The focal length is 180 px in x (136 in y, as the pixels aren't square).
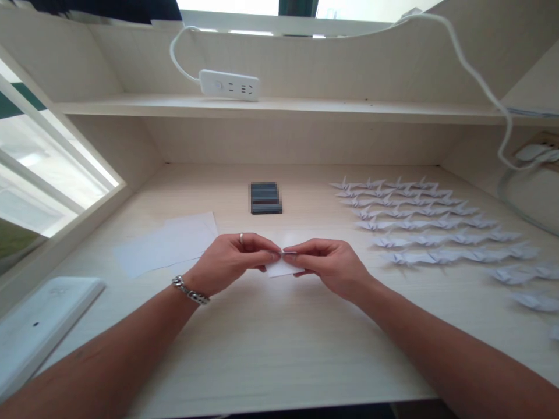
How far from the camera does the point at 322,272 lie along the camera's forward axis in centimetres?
22.2

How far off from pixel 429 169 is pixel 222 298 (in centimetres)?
82.4

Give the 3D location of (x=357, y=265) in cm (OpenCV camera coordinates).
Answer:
(9.5, 9.1, 22.5)

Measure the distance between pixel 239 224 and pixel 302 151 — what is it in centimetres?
42.9

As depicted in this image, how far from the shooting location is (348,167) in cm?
66.4

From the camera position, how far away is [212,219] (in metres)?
0.40

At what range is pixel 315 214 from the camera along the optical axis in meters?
0.42

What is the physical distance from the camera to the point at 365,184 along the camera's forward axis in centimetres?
52.7

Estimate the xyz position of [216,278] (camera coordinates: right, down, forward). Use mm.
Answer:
(-71, 103, 204)

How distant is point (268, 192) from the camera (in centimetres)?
48.2

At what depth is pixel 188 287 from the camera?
0.20 meters

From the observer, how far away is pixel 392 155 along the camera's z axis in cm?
65.8

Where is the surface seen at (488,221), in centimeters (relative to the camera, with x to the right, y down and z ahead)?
(46.0, 3.4, 40.4)

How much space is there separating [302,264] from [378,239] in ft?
0.69

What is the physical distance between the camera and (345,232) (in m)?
0.38
